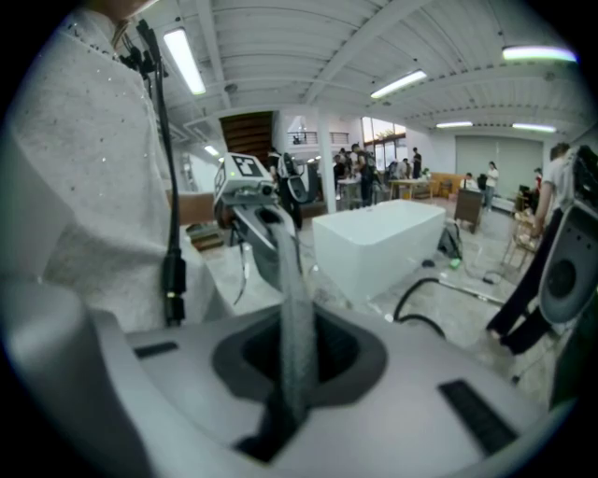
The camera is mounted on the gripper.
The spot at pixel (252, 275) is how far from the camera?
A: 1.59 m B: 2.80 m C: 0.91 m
A: 1.59 m
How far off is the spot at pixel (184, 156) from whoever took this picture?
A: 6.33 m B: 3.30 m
B: 3.30 m
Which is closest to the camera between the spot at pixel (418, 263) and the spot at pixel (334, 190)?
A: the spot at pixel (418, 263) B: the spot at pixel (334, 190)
A: the spot at pixel (418, 263)
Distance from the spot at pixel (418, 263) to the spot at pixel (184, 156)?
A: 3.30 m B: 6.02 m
B: 6.02 m
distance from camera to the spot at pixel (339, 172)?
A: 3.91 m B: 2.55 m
A: 3.91 m
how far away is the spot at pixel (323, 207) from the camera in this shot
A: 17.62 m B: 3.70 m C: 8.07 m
B: 3.70 m
